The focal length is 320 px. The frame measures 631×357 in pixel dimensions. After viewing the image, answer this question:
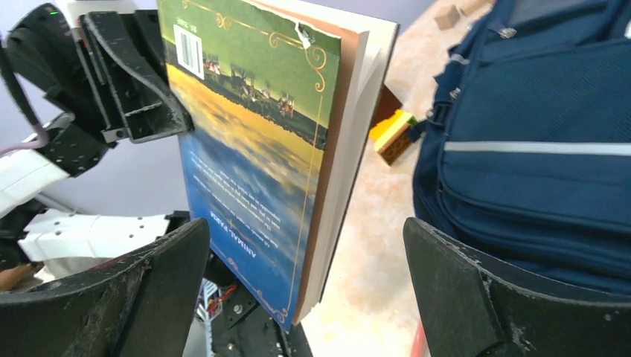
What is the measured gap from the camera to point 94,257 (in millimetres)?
510

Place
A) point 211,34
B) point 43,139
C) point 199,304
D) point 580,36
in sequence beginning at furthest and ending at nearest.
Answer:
1. point 199,304
2. point 43,139
3. point 580,36
4. point 211,34

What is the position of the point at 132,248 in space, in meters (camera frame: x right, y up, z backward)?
(-0.270, -0.100, -0.469)

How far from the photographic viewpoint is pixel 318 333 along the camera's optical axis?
1.323ft

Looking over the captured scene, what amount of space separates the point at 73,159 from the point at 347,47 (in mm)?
369

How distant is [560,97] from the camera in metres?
0.269

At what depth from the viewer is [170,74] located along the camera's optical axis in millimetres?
216

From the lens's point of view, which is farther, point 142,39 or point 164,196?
point 164,196

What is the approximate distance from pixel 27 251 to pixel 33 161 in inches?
7.34

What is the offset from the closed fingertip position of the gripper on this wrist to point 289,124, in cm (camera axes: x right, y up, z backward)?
(-0.9, 4.7, -0.2)

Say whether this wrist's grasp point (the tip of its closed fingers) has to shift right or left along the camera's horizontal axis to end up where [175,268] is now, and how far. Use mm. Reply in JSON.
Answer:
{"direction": "left", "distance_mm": 44}

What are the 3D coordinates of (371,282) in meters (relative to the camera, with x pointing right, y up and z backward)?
(0.069, -0.127, -0.397)

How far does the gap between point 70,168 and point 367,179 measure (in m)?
0.395

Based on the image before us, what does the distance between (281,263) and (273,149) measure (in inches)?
3.13

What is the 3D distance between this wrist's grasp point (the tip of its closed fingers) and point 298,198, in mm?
22

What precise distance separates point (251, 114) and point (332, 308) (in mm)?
320

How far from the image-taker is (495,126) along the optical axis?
0.979 ft

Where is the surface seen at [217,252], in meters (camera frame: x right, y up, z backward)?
(-0.086, -0.063, -0.280)

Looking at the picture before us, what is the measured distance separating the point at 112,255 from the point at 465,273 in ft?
1.742

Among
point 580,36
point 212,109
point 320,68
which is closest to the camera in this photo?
point 320,68

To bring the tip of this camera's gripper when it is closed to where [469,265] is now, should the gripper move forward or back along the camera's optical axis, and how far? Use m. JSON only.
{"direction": "back", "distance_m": 0.058}

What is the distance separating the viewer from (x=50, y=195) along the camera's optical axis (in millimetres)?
695

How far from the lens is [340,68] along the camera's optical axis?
0.407 ft

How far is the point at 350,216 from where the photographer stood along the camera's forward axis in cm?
49.0

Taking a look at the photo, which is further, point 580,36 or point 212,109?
point 580,36

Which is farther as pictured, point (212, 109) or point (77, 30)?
point (77, 30)

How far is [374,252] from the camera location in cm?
42.3
